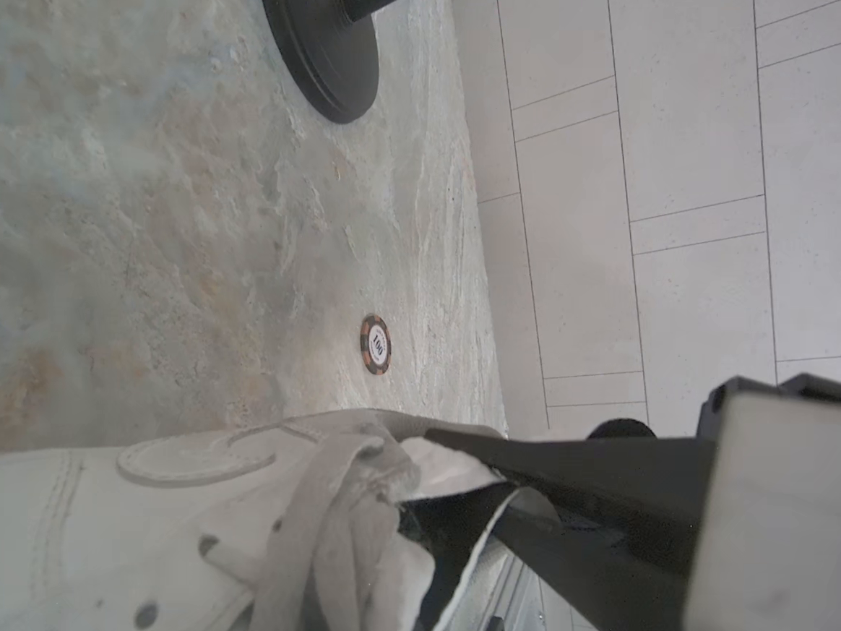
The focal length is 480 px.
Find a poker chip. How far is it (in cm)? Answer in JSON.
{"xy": [376, 344], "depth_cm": 33.7}
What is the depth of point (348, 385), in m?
0.30
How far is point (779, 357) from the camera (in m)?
0.55
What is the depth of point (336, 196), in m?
0.31
